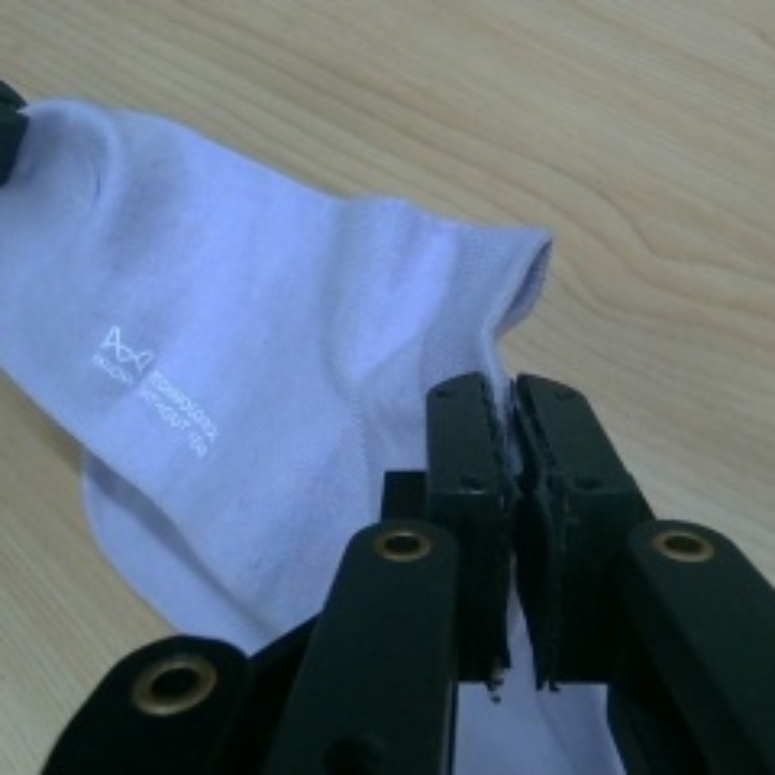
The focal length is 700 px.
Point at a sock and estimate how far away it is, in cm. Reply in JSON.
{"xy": [227, 314], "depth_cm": 16.2}
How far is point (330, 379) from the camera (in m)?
0.13
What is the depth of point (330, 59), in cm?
28.1
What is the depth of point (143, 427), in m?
0.16
